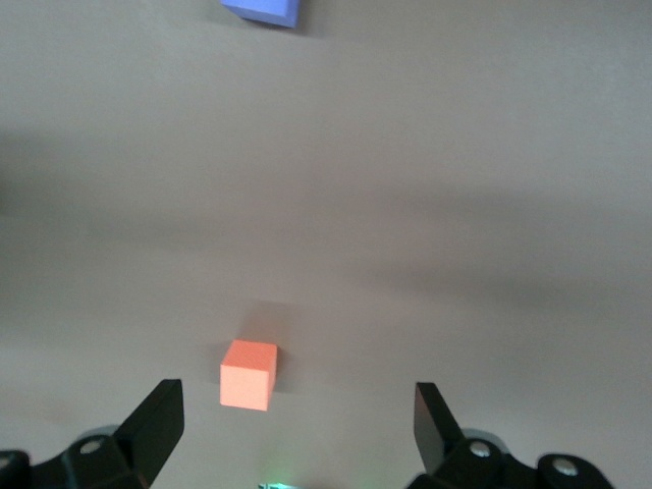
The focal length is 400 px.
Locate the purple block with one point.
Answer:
(263, 9)

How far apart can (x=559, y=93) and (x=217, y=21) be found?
0.368 meters

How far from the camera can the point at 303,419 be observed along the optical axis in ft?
1.931

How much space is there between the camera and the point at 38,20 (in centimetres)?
41.8

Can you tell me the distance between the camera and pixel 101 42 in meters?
0.421

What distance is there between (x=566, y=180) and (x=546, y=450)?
0.406 meters

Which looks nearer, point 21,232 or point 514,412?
point 21,232

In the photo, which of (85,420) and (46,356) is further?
(85,420)

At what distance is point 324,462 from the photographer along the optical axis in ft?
2.026

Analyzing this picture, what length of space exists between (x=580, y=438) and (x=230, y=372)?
51.0 centimetres

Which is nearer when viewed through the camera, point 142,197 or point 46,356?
point 142,197

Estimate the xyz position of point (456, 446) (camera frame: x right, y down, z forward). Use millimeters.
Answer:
(36, 56, 109)

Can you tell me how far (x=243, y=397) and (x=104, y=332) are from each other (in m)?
0.225

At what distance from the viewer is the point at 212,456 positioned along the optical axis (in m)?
0.629

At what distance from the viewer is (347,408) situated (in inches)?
22.68

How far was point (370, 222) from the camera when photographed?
47.5cm

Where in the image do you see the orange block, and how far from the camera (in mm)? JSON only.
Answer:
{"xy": [250, 376], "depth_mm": 497}

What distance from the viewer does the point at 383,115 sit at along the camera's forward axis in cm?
43.2

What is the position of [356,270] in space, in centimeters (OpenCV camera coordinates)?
(3.5, 3.1, 49.8)
